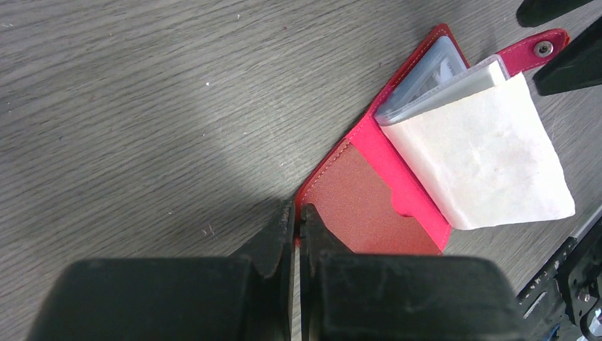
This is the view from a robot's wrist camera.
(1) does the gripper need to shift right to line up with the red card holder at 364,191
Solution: yes
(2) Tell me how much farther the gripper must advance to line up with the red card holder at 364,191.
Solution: approx. 18 mm
